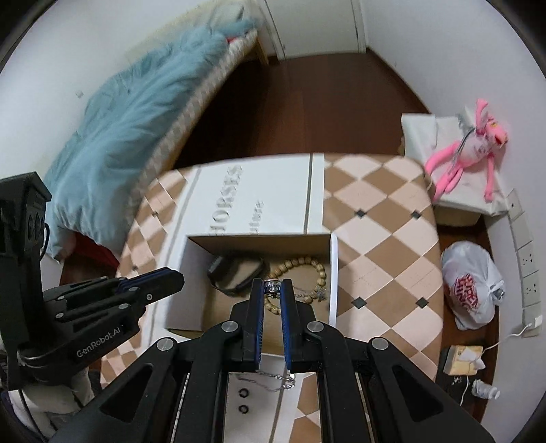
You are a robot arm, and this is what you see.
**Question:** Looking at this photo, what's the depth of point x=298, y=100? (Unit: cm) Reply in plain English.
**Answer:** The camera is separated from point x=298, y=100 by 118.7 cm.

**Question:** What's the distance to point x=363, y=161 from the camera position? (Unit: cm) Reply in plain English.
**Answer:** Measured from the camera, point x=363, y=161 is 30.6 cm away.

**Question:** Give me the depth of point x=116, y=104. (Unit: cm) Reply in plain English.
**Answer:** Seen from the camera, point x=116, y=104 lies at a depth of 101.6 cm.

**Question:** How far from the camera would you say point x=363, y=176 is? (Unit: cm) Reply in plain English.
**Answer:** The estimated depth of point x=363, y=176 from the camera is 29.4 cm.

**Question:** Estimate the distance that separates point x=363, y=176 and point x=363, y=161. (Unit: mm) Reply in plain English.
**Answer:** Straight-line distance, point x=363, y=176 to point x=363, y=161: 33 mm.

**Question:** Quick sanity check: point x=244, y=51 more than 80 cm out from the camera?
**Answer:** yes

